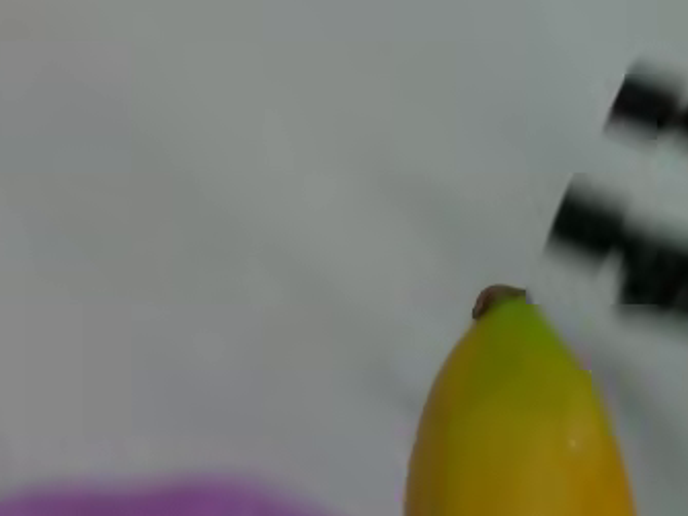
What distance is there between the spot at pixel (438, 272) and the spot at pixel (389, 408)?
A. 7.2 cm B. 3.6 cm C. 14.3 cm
A
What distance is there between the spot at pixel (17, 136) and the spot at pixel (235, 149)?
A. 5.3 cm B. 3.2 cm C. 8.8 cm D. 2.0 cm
C
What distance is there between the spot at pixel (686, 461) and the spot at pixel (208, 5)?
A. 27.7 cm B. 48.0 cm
A
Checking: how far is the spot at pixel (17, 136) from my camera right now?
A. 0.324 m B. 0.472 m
B
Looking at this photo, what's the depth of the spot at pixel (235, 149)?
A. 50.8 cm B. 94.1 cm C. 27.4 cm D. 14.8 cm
A
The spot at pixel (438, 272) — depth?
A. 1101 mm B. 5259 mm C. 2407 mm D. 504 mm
D
